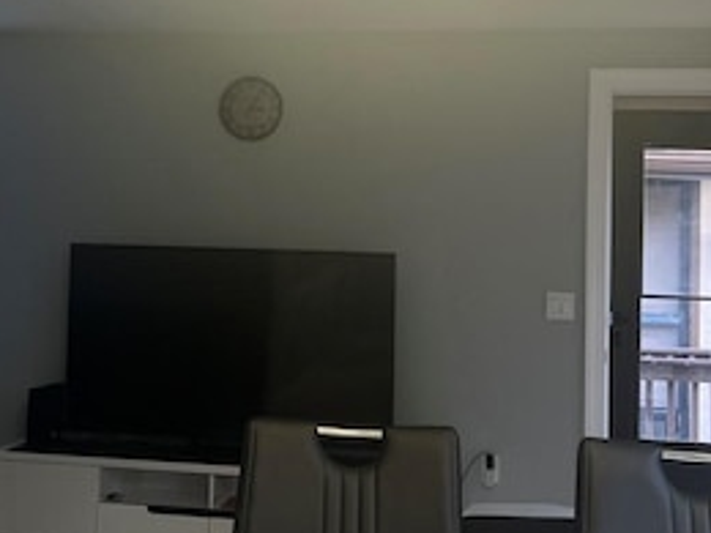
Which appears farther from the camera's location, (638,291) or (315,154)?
(638,291)

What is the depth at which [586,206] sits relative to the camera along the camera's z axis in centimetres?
543

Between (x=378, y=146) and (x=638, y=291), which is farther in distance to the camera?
(x=638, y=291)

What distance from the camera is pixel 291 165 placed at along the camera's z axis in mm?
5588

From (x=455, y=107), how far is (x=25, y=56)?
7.29 feet

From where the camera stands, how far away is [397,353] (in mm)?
5525

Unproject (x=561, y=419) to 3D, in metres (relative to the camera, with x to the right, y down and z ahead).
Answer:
(0.95, 0.70, 5.44)

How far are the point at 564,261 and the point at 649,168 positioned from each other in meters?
2.62

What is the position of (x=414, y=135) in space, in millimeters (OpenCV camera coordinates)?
(283, -648, 5532)

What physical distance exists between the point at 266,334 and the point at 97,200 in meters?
1.18

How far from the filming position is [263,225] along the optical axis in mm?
5603

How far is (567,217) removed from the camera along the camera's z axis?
546 cm

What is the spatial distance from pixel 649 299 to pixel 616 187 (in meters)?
0.80

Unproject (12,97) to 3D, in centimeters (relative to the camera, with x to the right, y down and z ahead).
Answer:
(-179, -88, 569)

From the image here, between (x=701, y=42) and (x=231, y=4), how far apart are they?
223cm

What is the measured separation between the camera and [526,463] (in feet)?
17.9

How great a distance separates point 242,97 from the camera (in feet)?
18.3

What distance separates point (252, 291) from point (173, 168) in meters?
0.83

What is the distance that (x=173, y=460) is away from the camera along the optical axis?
5155 mm

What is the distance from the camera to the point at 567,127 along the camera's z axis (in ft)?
17.9
